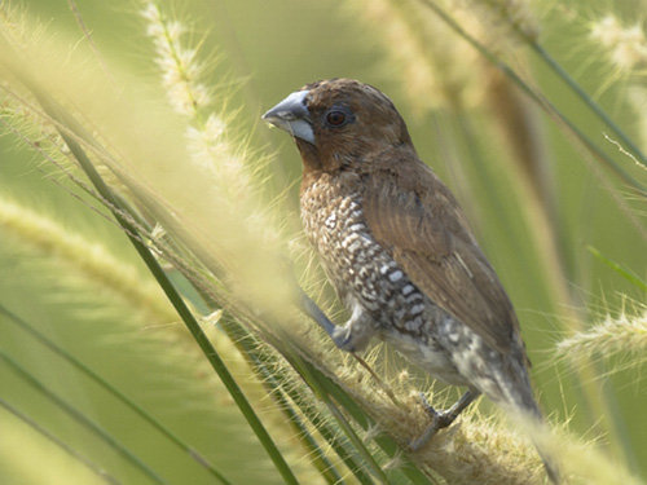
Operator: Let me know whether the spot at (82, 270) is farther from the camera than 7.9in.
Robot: yes
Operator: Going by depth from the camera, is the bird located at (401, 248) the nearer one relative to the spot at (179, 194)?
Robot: no
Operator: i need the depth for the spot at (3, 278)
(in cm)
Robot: 33cm
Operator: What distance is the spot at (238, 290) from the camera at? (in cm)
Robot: 24cm
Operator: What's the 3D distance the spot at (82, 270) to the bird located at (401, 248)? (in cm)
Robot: 7cm
